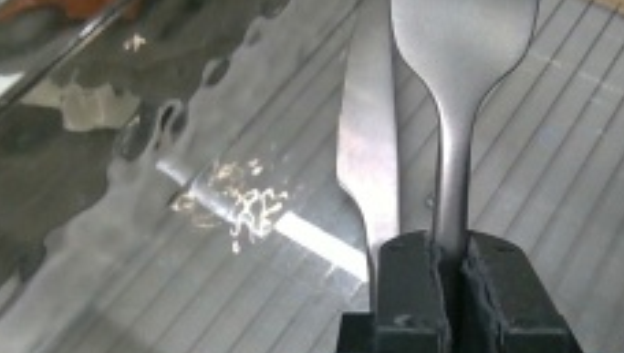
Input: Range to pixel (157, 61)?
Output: About 174 millimeters.
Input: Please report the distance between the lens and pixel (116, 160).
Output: About 180 millimeters.
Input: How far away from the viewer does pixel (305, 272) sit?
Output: About 190 millimeters.
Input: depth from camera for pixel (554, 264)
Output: About 178 millimeters.
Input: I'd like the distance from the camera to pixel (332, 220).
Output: About 198 millimeters.
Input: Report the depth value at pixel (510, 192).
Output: About 193 millimeters.
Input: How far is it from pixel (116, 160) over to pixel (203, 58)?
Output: About 40 millimeters.
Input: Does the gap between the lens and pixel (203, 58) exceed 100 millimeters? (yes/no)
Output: Yes.
